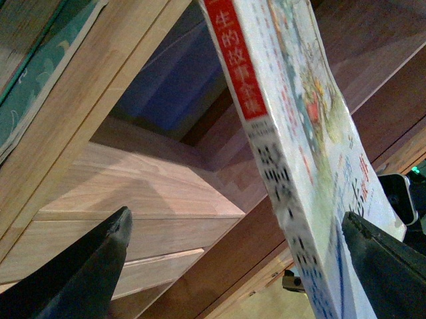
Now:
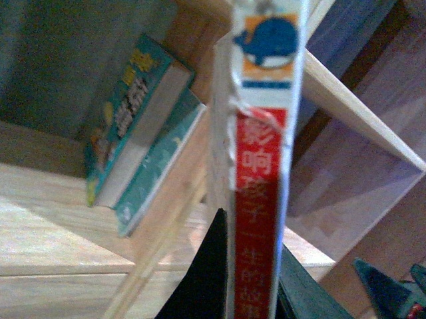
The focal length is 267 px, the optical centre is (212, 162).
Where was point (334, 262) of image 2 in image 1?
[244, 213]
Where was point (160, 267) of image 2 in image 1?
[41, 215]
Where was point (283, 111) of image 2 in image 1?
moved
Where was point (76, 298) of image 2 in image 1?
out of view
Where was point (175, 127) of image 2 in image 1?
[63, 26]
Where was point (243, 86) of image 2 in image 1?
moved
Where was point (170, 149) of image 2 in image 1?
[55, 58]
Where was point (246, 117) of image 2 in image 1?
moved
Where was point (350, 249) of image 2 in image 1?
[260, 202]
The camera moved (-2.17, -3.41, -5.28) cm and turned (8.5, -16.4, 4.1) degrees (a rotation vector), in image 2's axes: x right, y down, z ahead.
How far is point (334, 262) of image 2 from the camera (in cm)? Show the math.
In image 1: (244, 213)
Lens distortion: small
Corrected for the turn = (244, 213) rotated by (-8.5, 16.4, -4.1) degrees = (336, 256)
Disparity in y = 256 - 262 = -6 px, too small to triangulate
Depth: about 72.8 cm
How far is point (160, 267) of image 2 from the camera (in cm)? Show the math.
In image 1: (41, 215)
Lens distortion: small
Corrected for the turn = (41, 215) rotated by (-8.5, 16.4, -4.1) degrees = (135, 257)
Disparity in x = 135 - 160 = -25 px
Pixels from centre = 135 - 212 = -77 px
Depth = (focal length * move right - pixels from centre * move ahead) / disparity = (267 * (-2.17) - (-77) * (-5.28)) / (-25) = (-579.39 - 406.56) / (-25) = -985.95 / (-25) = 39.4 cm
